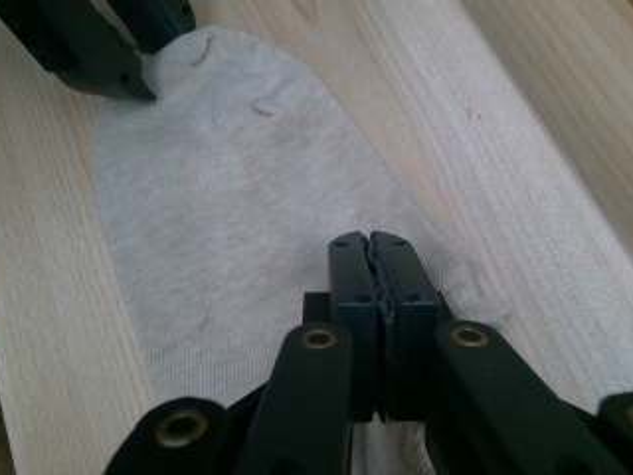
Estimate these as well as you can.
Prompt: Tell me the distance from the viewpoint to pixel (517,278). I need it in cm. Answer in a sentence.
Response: I'd say 11.1 cm.

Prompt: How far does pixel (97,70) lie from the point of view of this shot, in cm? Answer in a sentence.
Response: It's 11.3 cm away.

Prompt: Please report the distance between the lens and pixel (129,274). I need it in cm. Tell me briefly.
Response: Approximately 12.4 cm.

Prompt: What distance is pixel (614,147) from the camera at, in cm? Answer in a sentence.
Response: That's 11.7 cm.

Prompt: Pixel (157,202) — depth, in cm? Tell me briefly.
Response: Approximately 12.8 cm.

